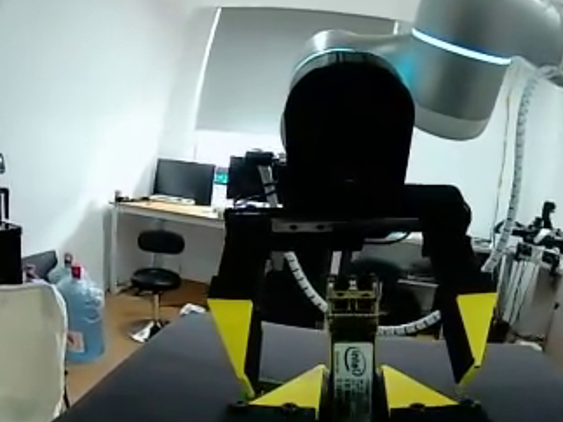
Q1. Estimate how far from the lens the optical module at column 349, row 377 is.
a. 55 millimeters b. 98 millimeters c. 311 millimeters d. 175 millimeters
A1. b.

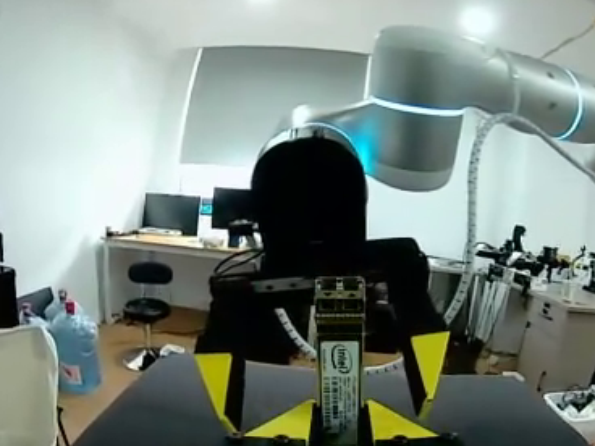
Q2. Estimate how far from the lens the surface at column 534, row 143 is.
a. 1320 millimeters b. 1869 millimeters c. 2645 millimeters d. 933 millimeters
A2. c.

